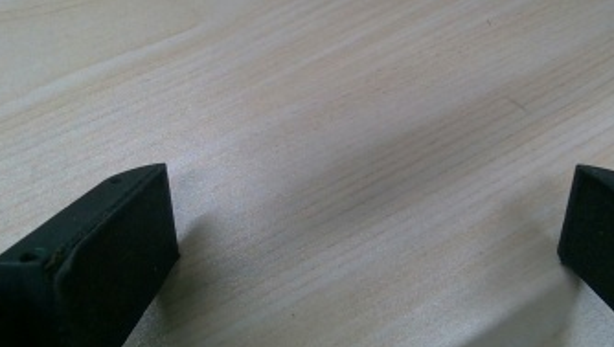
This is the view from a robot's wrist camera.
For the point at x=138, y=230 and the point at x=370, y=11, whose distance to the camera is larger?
the point at x=370, y=11
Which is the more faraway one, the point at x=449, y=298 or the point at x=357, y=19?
the point at x=357, y=19
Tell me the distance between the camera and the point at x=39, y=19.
13.5 cm
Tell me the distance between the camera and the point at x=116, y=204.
7.1 cm
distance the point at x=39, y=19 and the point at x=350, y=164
11.5 cm
